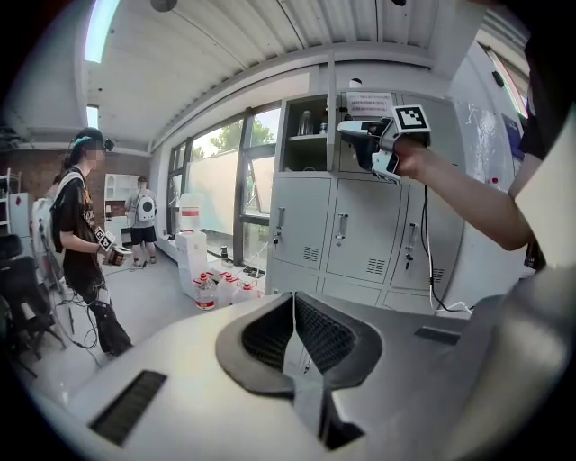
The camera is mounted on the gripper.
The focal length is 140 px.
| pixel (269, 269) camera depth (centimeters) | 73 |
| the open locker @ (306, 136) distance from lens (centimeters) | 58 |
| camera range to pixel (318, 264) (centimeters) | 61 |
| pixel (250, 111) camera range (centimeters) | 150 |
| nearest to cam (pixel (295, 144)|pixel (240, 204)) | pixel (295, 144) |
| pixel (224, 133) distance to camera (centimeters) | 184 |
